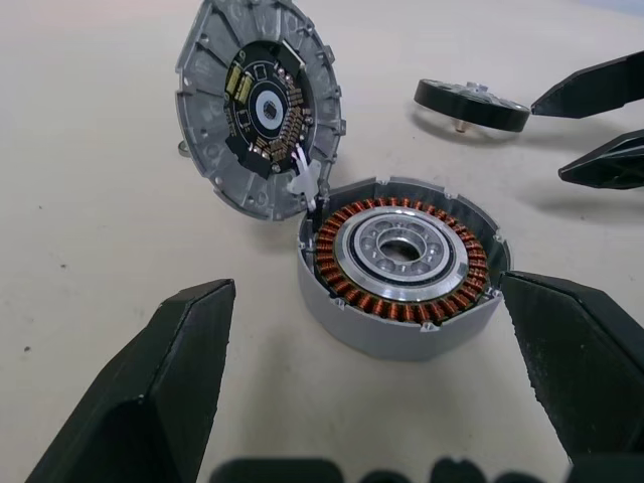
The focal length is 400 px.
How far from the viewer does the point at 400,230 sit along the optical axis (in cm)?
18.5

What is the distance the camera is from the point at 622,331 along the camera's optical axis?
6.6 centimetres

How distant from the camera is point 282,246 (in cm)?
20.4

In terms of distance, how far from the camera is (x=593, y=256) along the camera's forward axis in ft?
0.69

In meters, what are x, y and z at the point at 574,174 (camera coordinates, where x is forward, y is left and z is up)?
(0.209, -0.132, 0.037)

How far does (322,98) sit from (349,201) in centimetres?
5.2

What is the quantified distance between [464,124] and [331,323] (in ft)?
0.68

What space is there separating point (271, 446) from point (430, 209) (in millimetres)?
128

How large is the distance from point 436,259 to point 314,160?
0.07 metres

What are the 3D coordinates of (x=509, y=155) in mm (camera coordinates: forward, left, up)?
(278, -130, 63)

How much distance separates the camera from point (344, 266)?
16.7 cm

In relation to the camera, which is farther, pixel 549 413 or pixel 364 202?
pixel 364 202

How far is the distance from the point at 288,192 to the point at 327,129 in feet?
0.14

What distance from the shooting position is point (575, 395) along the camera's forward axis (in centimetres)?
7.4

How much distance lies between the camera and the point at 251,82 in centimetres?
15.7

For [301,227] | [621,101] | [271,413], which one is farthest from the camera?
[621,101]

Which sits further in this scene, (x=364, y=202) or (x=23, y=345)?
(x=364, y=202)

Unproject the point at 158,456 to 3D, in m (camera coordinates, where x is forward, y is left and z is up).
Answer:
(0.063, 0.026, -0.034)

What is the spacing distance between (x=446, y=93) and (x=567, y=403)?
0.763 ft

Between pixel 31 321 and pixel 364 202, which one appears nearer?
pixel 31 321

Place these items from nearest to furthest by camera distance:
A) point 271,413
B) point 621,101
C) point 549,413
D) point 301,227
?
point 549,413 → point 271,413 → point 301,227 → point 621,101

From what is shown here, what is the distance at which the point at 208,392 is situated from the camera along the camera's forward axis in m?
0.08

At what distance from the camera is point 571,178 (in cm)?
21.2
